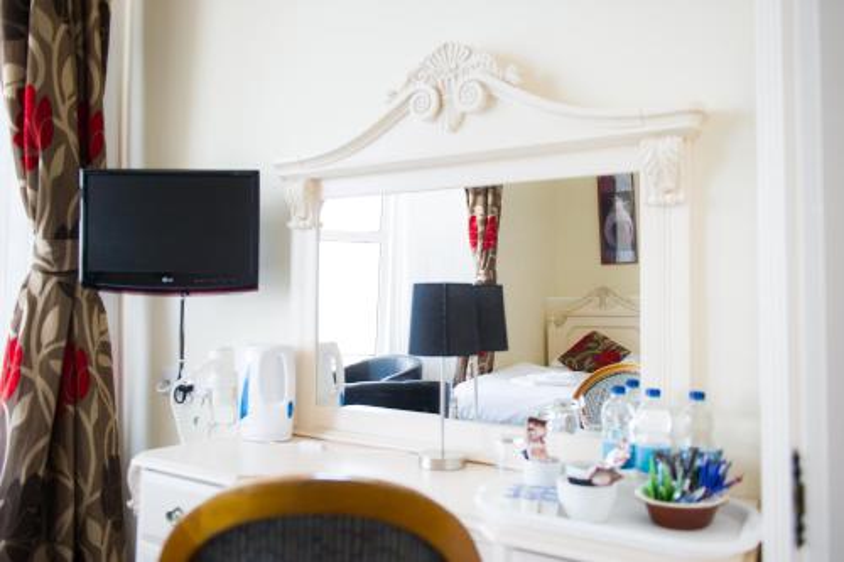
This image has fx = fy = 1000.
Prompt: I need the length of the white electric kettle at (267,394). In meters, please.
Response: 0.22

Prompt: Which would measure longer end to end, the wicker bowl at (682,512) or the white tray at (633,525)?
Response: white tray

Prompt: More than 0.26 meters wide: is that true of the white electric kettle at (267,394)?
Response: no

